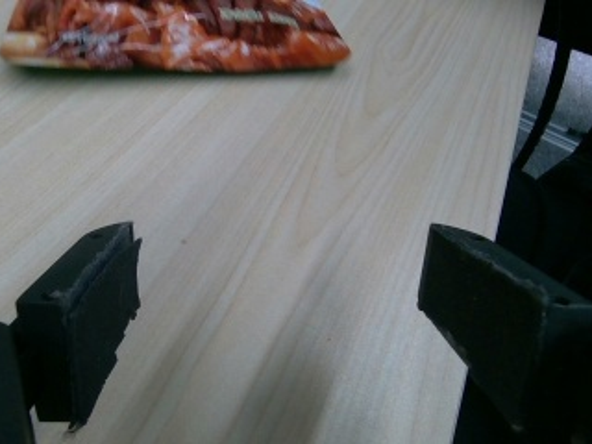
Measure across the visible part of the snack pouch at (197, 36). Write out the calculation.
True size ≈ 15.2 cm
Endpoints: (6, 36), (339, 36)
Size in the image = 339 - 6 = 333 px
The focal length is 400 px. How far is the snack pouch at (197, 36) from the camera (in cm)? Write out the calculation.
Distance from the camera = focal length · true size / size in the image = 400 · 15.2 / 333 = 18.3 cm
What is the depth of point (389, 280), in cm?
14.9
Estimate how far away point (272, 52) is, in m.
0.189
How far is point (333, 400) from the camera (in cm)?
12.5
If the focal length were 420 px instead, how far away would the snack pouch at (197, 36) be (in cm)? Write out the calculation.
Distance from the camera = focal length · true size / size in the image = 420 · 15.2 / 333 = 19.2 cm
